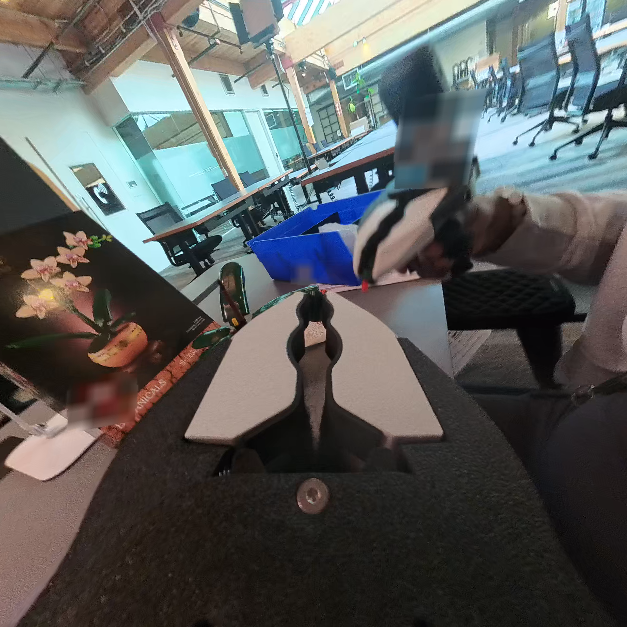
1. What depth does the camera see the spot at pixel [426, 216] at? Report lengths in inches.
Around 7.4 inches
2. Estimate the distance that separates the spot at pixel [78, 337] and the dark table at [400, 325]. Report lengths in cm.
Around 38.1 centimetres
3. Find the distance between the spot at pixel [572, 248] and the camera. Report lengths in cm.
Around 26.9 centimetres
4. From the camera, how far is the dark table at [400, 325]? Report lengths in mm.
Around 333 millimetres
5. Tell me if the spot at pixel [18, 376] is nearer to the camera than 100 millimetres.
No
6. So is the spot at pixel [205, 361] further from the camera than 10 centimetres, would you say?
No
